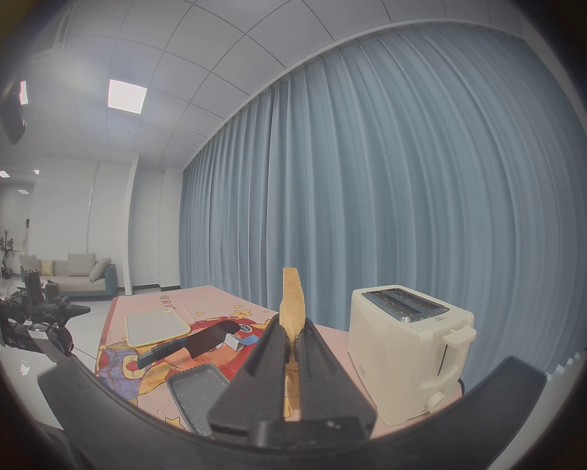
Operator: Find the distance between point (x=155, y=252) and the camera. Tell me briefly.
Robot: Roughly 2.91 metres.
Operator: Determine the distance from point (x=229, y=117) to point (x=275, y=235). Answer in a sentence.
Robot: I get 2.03 metres.
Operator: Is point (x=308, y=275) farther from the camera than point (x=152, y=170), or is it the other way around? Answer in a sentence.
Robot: I think point (x=152, y=170).
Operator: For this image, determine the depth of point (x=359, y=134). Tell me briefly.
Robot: About 0.86 metres.
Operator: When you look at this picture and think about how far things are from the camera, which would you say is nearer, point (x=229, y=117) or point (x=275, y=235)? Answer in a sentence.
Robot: I'd say point (x=275, y=235).
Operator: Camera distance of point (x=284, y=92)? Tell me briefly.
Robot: Approximately 1.30 metres.
